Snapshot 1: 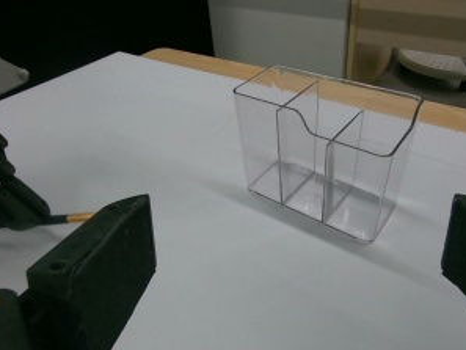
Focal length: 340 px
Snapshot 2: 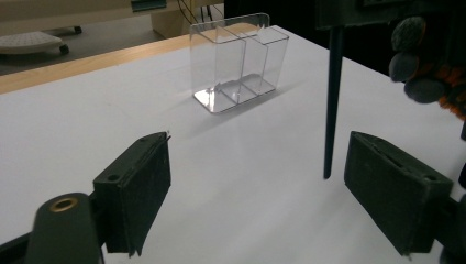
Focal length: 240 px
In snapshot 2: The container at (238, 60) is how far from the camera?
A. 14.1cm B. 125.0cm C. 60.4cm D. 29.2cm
D
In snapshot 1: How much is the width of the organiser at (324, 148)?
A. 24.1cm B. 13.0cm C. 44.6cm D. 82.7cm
B
